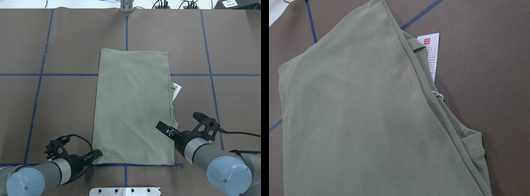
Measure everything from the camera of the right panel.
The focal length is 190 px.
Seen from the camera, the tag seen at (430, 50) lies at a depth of 31.2 cm.
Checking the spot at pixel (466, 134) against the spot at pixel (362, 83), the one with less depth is the spot at pixel (466, 134).
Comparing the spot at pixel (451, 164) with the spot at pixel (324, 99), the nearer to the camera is the spot at pixel (451, 164).
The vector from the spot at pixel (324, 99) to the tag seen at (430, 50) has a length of 23.2 cm.
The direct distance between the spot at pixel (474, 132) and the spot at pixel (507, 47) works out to 12.5 cm.
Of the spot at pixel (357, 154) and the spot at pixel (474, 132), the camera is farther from the spot at pixel (357, 154).
